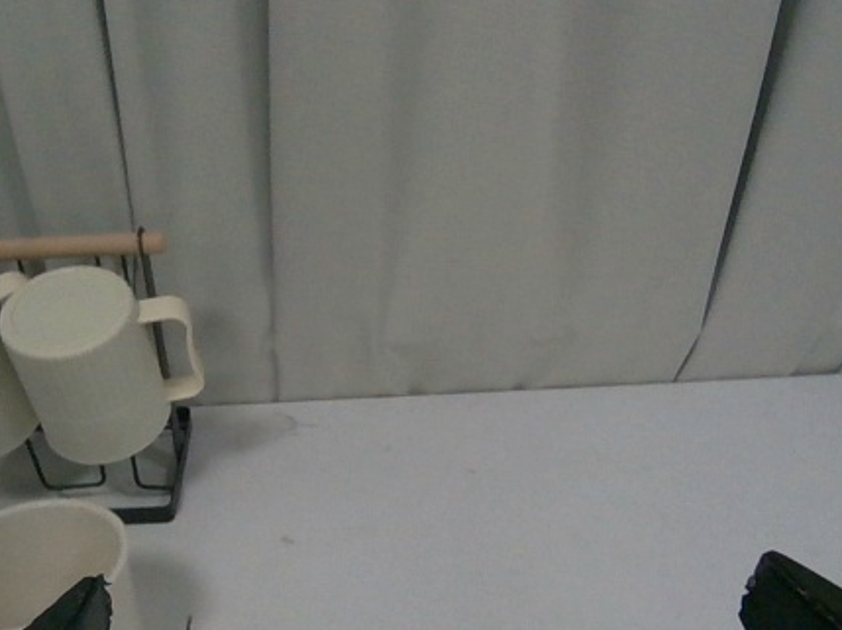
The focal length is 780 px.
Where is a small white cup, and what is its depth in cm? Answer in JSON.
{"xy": [71, 326], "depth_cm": 42.2}
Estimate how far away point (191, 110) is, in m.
0.496
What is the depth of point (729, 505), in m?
0.522
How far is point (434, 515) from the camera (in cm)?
51.8
